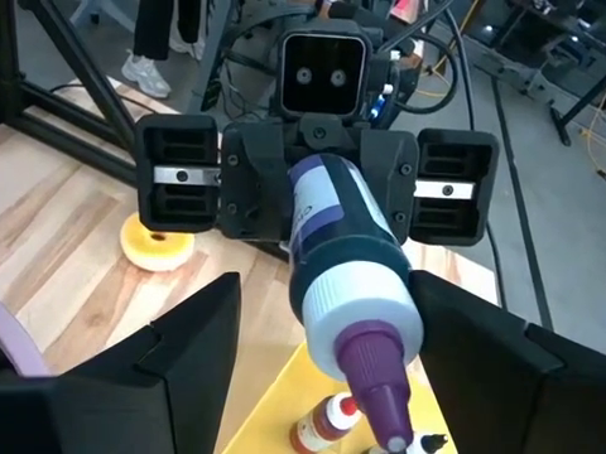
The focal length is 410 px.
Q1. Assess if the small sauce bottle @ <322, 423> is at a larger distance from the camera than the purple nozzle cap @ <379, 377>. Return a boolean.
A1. true

